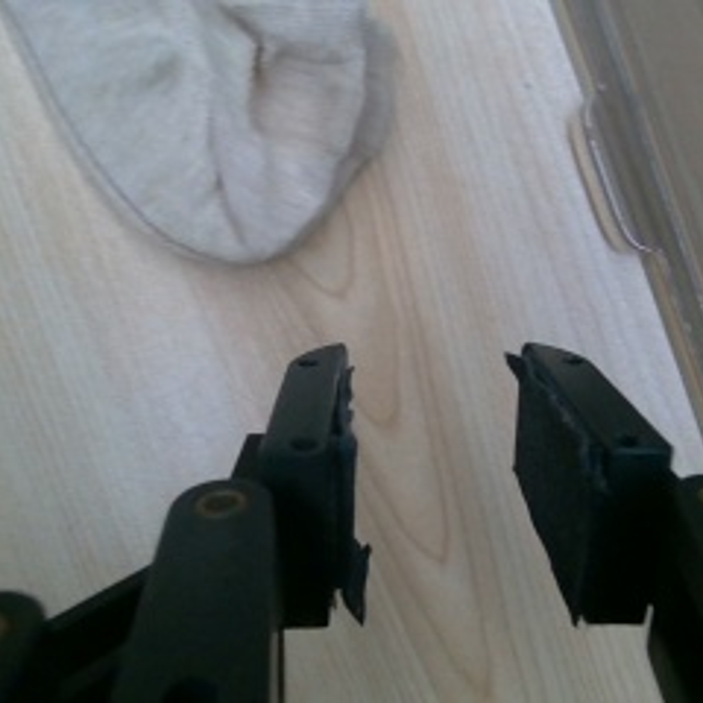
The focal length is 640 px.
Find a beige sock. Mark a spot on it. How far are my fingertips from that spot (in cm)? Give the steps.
Where the fingertips would meet: pixel (430, 388), depth ≈ 11.2 cm
Beige sock: pixel (218, 95), depth ≈ 16.2 cm
Forward = object depth − fingertip depth = 16.2 − 11.2 = 5.0 cm
Right of the fingertips ≈ -5.0 cm
Down from the fingertips ≈ -7.2 cm
Total distance = √(forward² + right² + down²) = √(5.0² + (-5.0)² + (-7.2)²) = 10.1 cm
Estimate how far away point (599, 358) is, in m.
0.172
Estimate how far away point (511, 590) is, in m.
0.175
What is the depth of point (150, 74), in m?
0.161
